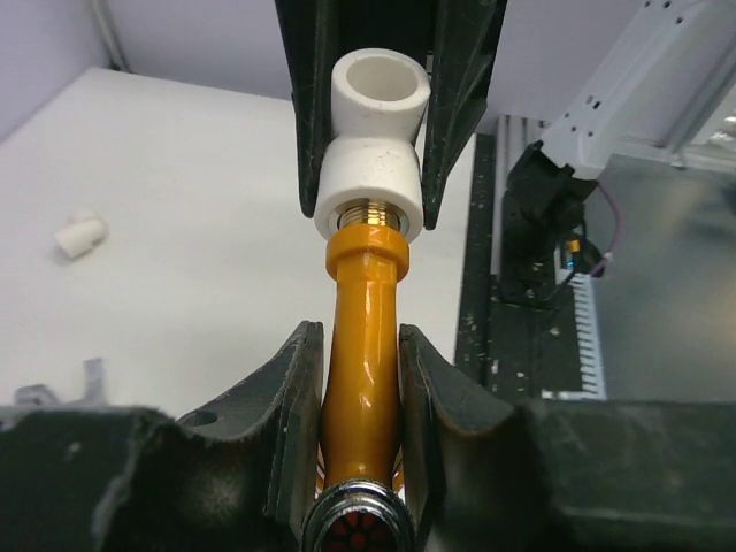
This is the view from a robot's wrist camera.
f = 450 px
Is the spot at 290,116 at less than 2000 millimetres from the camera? Yes.
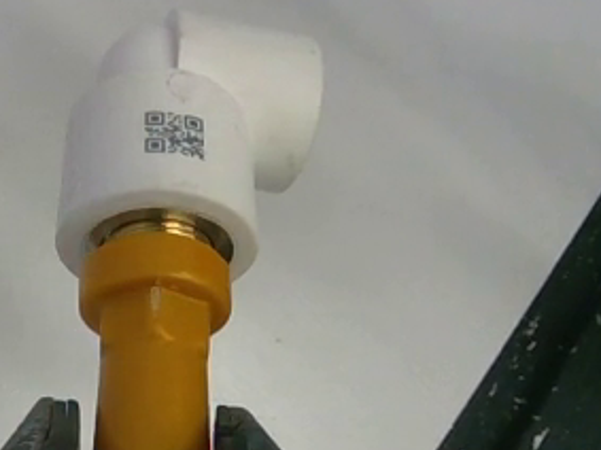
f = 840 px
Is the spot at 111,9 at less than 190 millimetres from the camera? No.
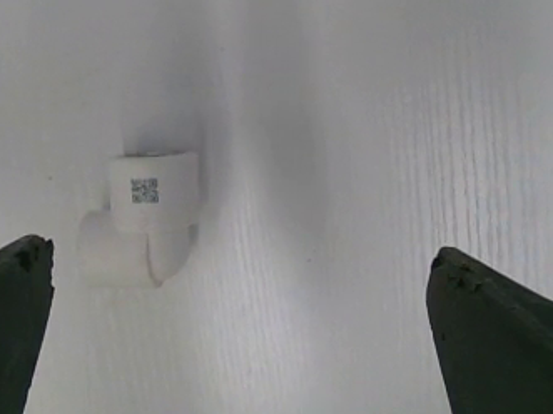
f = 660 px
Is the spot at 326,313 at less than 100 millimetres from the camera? No.
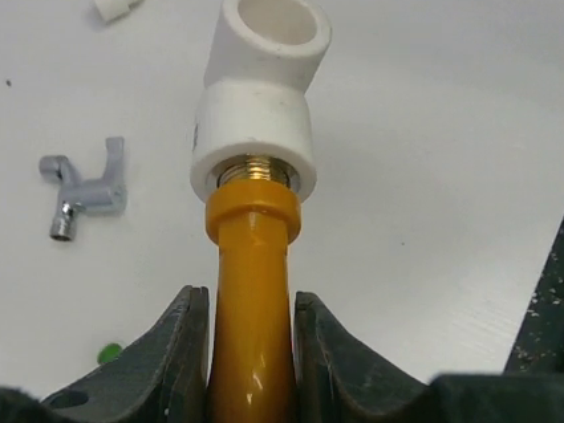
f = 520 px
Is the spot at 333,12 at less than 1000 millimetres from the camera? Yes.
